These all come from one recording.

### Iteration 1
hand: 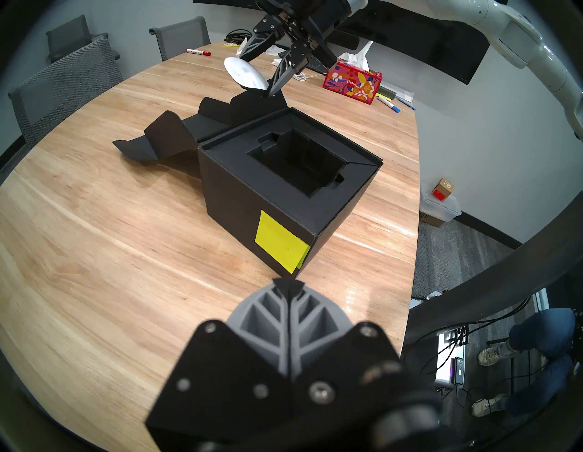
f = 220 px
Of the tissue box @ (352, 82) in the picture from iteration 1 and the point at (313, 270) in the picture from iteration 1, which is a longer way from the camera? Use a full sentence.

Between the tissue box @ (352, 82) in the picture from iteration 1 and the point at (313, 270) in the picture from iteration 1, the object deeper in the scene is the tissue box @ (352, 82) in the picture from iteration 1.

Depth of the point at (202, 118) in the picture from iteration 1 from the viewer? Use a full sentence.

In camera coordinates, the point at (202, 118) in the picture from iteration 1 has a depth of 596 millimeters.


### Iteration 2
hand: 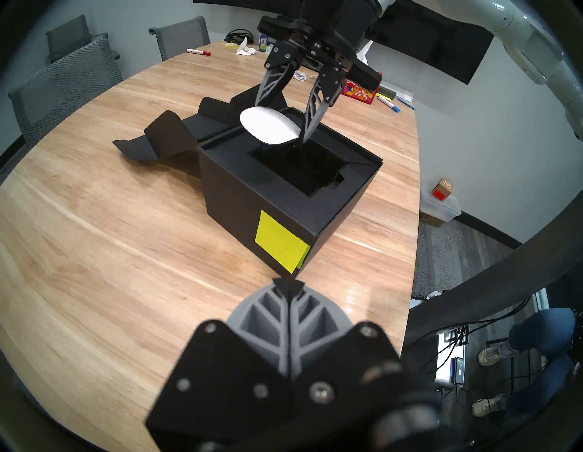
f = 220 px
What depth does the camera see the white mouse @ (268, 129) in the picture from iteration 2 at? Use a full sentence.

Along the camera's viewing axis, the white mouse @ (268, 129) in the picture from iteration 2 is 224 millimeters out.


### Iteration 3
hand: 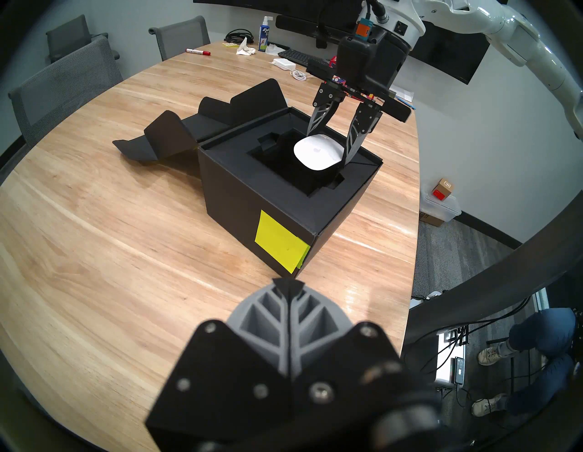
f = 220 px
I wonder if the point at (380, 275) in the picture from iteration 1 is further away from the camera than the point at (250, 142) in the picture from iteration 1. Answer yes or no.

yes

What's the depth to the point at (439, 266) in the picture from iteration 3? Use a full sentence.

The picture puts the point at (439, 266) in the picture from iteration 3 at a depth of 1443 millimeters.

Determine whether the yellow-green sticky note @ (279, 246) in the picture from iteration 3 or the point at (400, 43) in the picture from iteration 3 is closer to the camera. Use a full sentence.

Between the yellow-green sticky note @ (279, 246) in the picture from iteration 3 and the point at (400, 43) in the picture from iteration 3, the one that comes first in depth is the point at (400, 43) in the picture from iteration 3.

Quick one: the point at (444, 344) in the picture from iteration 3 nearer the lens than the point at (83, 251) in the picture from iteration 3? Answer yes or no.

no

